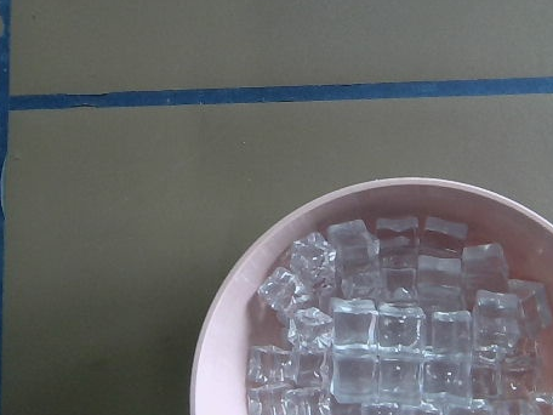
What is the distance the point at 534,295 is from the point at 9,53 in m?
0.363

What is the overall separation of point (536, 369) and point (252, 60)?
0.816 feet

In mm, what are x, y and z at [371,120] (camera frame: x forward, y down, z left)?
(350, -55, -60)

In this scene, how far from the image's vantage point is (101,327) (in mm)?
373

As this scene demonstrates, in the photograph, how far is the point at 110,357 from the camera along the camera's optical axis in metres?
0.371

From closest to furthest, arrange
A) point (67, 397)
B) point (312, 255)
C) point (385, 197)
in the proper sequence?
point (385, 197)
point (312, 255)
point (67, 397)

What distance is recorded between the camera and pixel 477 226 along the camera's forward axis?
0.289 meters

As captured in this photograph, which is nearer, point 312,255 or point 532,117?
point 312,255

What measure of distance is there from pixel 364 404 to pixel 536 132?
19.2 centimetres

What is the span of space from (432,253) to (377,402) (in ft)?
0.271

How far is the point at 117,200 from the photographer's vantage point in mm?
374

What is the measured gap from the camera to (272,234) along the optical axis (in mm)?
258

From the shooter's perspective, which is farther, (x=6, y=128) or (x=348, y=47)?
(x=6, y=128)

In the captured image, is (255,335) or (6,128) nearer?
(255,335)

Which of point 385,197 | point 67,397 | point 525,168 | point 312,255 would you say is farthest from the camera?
point 67,397

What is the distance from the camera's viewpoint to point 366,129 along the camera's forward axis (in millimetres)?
350

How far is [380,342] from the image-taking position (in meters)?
0.290

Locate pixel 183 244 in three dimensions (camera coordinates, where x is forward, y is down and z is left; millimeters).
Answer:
(366, 24, 59)

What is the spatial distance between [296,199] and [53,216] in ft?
0.529

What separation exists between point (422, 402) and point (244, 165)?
176 millimetres

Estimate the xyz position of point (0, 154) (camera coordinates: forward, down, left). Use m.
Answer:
(0.388, -0.035, 0.184)

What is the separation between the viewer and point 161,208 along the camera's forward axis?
0.369m

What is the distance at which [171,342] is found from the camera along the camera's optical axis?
1.199 feet
